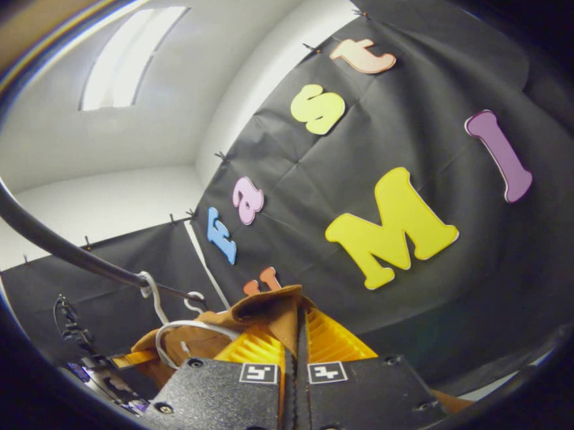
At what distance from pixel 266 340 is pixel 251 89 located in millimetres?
2026

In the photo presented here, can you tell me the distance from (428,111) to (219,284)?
135.4 centimetres

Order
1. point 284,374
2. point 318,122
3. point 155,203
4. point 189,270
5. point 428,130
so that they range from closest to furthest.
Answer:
point 284,374 → point 428,130 → point 318,122 → point 189,270 → point 155,203

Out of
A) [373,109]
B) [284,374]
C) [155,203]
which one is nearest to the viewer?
[284,374]

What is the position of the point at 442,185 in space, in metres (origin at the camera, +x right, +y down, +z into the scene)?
(0.405, -0.092, 0.433)

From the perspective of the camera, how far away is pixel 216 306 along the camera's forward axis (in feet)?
3.52

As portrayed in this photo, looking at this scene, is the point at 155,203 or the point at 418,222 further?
the point at 155,203

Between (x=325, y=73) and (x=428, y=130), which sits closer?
(x=428, y=130)

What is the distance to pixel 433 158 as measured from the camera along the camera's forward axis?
439 millimetres

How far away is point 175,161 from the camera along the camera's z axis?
236.8 cm

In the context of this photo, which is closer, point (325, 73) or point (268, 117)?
point (325, 73)

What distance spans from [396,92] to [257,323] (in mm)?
713

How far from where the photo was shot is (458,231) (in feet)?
1.35

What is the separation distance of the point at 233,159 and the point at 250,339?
108.5 centimetres

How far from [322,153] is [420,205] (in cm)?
37.9

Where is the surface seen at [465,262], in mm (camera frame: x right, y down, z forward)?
(479, 141, 397)

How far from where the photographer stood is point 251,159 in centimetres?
95.7

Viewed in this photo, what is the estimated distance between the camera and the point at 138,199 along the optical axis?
6.285 ft

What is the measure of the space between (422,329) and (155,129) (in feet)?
8.98

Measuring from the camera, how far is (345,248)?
0.64 m

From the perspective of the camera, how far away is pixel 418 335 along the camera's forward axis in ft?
1.57

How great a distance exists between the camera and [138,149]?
185.7cm

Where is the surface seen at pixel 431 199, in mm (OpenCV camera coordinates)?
(380, -51, 458)
